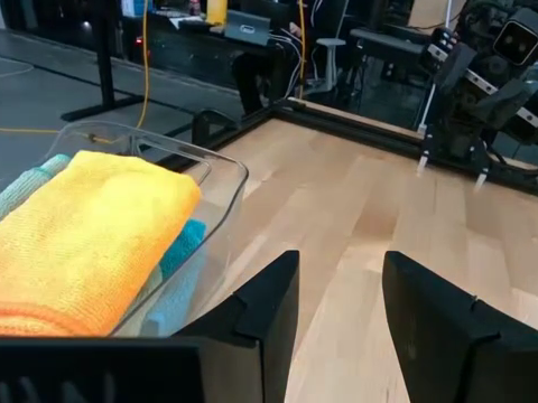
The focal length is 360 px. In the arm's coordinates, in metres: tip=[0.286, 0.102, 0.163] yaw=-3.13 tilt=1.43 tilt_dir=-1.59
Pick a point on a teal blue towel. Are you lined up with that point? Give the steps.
Teal blue towel: pixel (166, 317)
Going straight down, the gripper lands: below the picture
Error right in the picture ≈ -0.086 m
Error up in the picture ≈ 0.094 m
Picture right, in the arm's axes = (cos(yaw), sin(yaw)) = (cos(-3.13), sin(-3.13)) = (-1.000, -0.012)
Picture up, in the arm's axes = (-sin(yaw), cos(yaw)) = (0.012, -1.000)
Move = error right · picture right + error up · picture up = -0.086 · (-1.000, -0.012) + 0.094 · (0.012, -1.000) = (0.087, -0.093) m
New position = tip + move = (0.286, 0.102) + (0.087, -0.093) = (0.373, 0.009) m
Length of the move = √(0.087² + (-0.093)²) = 0.127 m
Lined up (within 0.02 m)? 0.127 ≥ 0.02, so no
